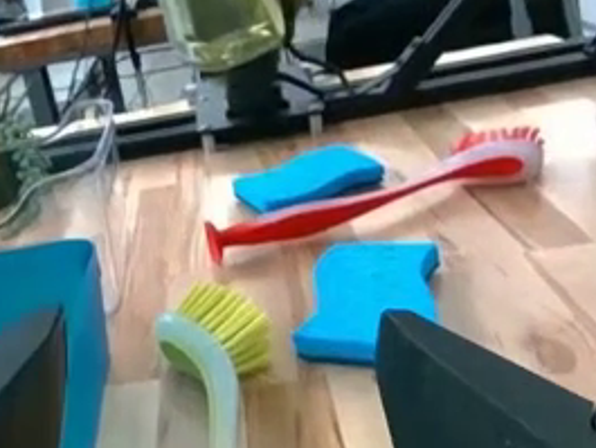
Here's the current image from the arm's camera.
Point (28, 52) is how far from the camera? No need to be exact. Somewhere near 172 centimetres.
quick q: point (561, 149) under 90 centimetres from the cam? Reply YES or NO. YES
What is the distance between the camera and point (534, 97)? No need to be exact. It's about 76 centimetres away.
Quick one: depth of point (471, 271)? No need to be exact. Looks like 47 centimetres.
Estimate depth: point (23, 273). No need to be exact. It's 43 centimetres away.
